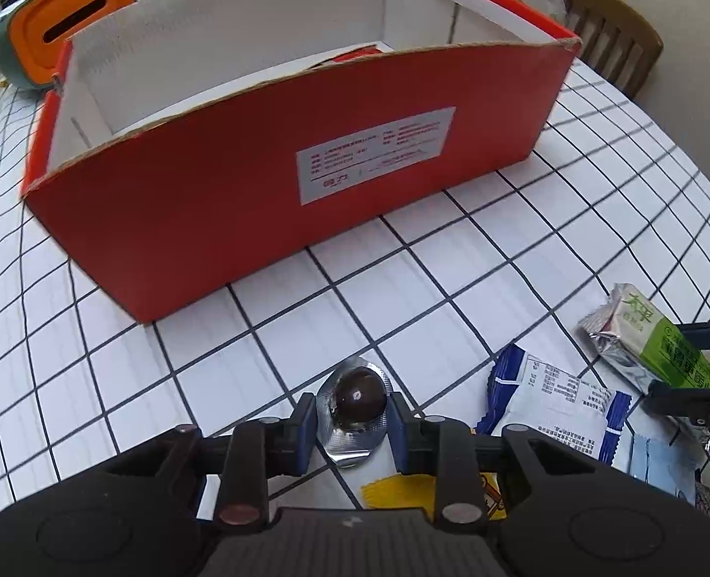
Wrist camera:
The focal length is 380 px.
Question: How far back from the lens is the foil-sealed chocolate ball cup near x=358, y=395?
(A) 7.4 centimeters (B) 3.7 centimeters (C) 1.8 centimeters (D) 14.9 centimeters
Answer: D

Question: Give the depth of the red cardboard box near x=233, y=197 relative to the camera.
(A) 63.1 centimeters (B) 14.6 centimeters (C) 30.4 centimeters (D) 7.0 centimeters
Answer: B

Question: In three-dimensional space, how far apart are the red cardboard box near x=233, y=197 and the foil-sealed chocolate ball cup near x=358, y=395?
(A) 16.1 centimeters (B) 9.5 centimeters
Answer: B

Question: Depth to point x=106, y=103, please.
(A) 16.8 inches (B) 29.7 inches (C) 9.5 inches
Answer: C

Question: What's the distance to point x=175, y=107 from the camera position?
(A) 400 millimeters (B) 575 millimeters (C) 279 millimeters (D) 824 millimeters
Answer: C

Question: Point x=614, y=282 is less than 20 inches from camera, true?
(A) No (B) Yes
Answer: B

